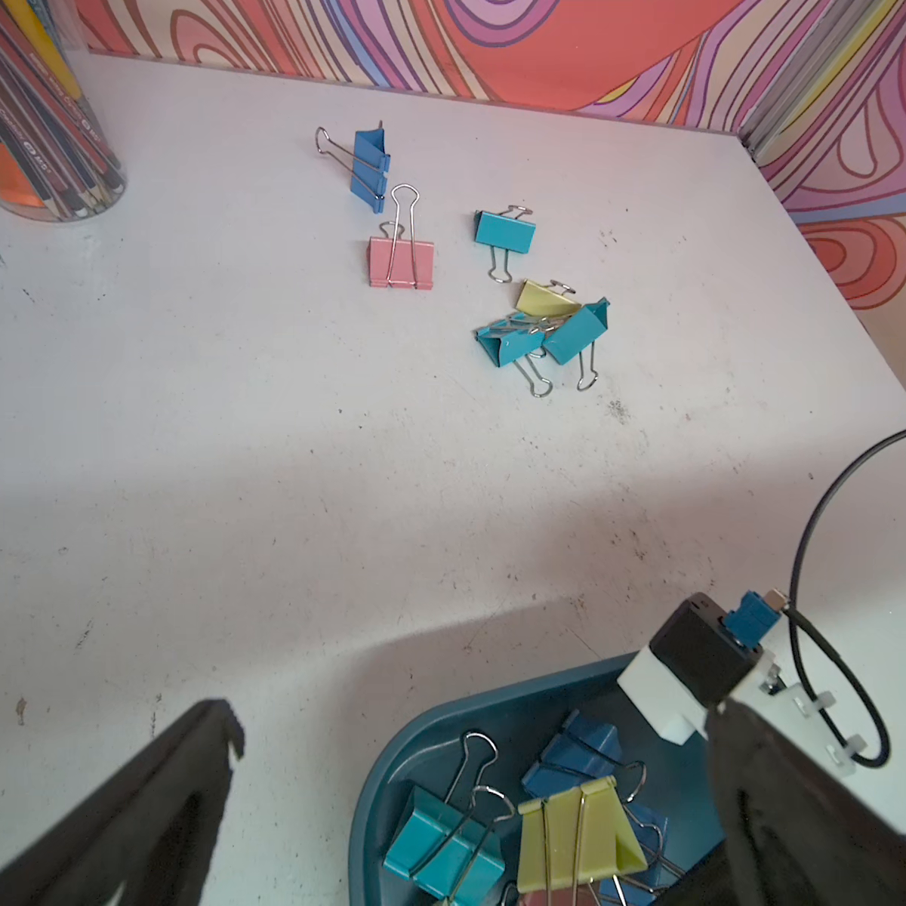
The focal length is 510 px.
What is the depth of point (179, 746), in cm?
8.2
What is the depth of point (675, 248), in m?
0.544
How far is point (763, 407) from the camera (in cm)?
47.5
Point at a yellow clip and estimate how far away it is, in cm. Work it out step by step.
Location: (596, 851)
Opposite edges: (520, 849), (628, 823)
Span in pixels = √((628 − 520)² + (849 − 823)²) = 111 px
Actual span ≈ 5.2 cm
Distance = focal length × actual span / span in pixels = 510 × 5.2 / 111 = 23.9 cm
